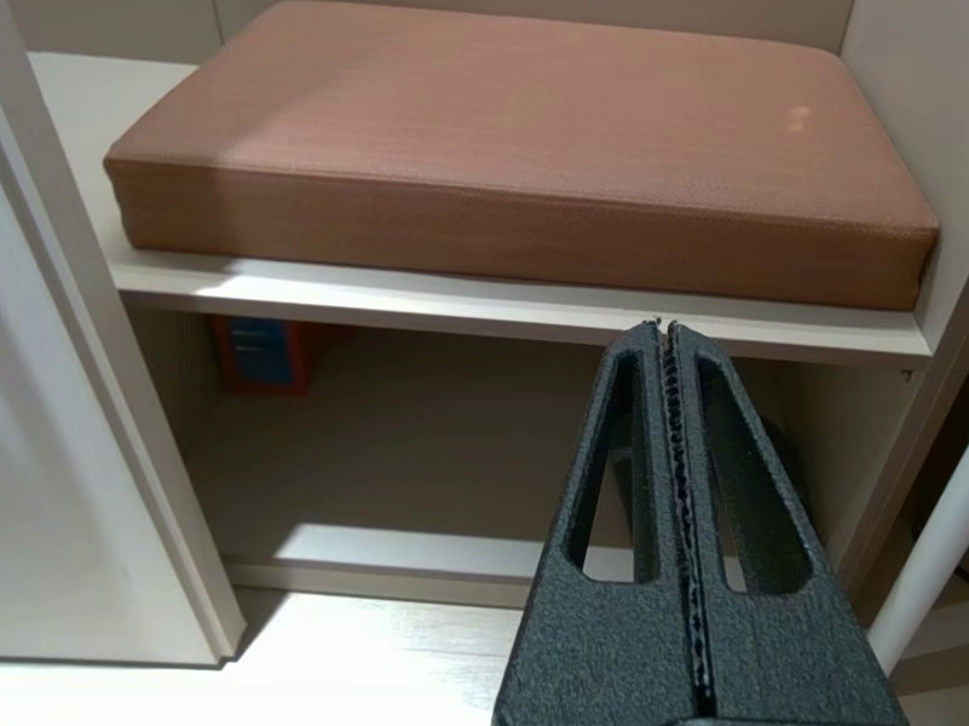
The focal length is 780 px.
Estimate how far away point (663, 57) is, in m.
0.871
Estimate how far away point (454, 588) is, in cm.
90.7
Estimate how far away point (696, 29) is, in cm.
95.6
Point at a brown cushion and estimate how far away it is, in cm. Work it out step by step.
Pixel: (392, 137)
Edge pixels: (142, 117), (912, 180)
Apparent size = √((912 - 142)² + (180 - 117)²) = 773 px
Actual size ≈ 67.6 cm
Depth = focal length × actual size / apparent size = 780 × 67.6 / 773 = 68.2 cm
